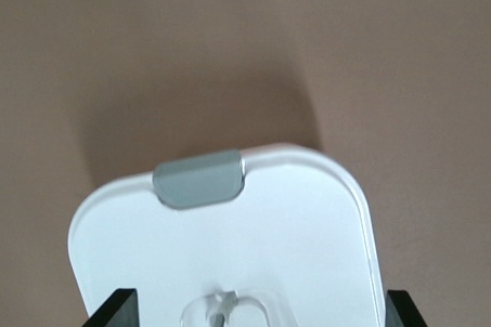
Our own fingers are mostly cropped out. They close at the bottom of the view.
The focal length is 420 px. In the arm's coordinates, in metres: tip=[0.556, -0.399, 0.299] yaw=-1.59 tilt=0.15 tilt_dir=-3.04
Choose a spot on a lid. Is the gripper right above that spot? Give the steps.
Lid: at (263, 226)
Spot straight below the gripper: (270, 192)
Error right in the picture: about -0.005 m
Error up in the picture: about -0.027 m
Picture right, in the arm's axes = (cos(yaw), sin(yaw)) = (cos(-1.59), sin(-1.59)) = (-0.019, -1.000)
Picture up, in the arm's axes = (-sin(yaw), cos(yaw)) = (1.000, -0.019)
Move = error right * picture right + error up * picture up = -0.005 * (-0.019, -1.000) + (-0.027) * (1.000, -0.019) = (-0.027, 0.006) m
Goal = tip + move = (0.556, -0.399) + (-0.027, 0.006) = (0.529, -0.393) m
Distance to move = sqrt((-0.027)^2 + 0.006^2) = 0.028 m
Lined up (within 0.02 m)? 0.028 >= 0.02, so no
